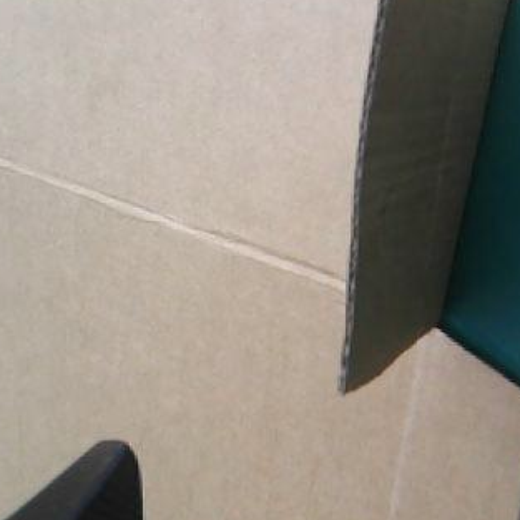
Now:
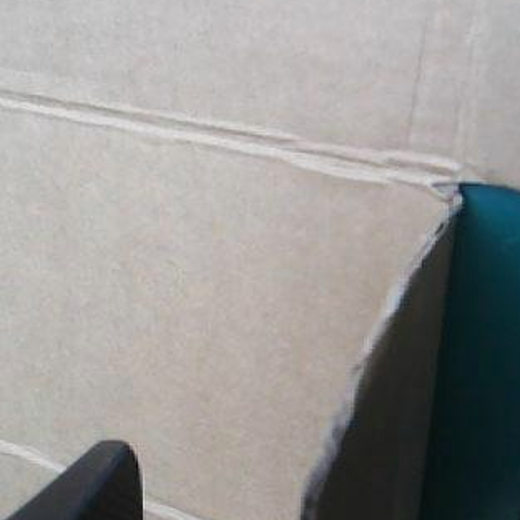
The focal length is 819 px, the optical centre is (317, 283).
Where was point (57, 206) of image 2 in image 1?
[217, 11]
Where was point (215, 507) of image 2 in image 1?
[303, 253]
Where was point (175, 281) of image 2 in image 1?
[297, 64]
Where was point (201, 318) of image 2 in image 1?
[313, 93]
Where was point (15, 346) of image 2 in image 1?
[169, 130]
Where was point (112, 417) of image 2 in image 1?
[234, 184]
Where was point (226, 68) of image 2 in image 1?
out of view
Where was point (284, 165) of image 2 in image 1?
out of view
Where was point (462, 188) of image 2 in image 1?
out of view
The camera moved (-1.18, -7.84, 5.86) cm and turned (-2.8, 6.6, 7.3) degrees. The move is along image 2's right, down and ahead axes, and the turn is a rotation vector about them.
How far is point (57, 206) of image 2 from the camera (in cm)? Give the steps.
In image 1: (217, 11)
Lens distortion: small
With the camera's turn undone = (217, 11) rotated by (2.8, -6.6, -7.3) degrees = (79, -19)
Shift in y = -19 − 206 = -225 px
Pixels from centre = -19 − 283 = -302 px
Depth = (focal length × move down − pixels from centre × move ahead) ÷ shift = (819 × (-7.84) − (-302) × 5.86) ÷ (-225) = (-6420.96 − (-1769.72)) ÷ (-225) = -4651.24 ÷ (-225) = 20.7 cm
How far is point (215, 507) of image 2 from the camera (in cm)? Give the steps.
In image 1: (303, 253)
Lens distortion: small
With the camera's turn undone = (303, 253) rotated by (2.8, -6.6, -7.3) degrees = (202, 221)
Shift in y = 221 − 507 = -286 px
Pixels from centre = 221 − 283 = -62 px
Depth = (focal length × move down − pixels from centre × move ahead) ÷ shift = (819 × (-7.84) − (-62) × 5.86) ÷ (-286) = (-6420.96 − (-363.32)) ÷ (-286) = -6057.64 ÷ (-286) = 21.2 cm
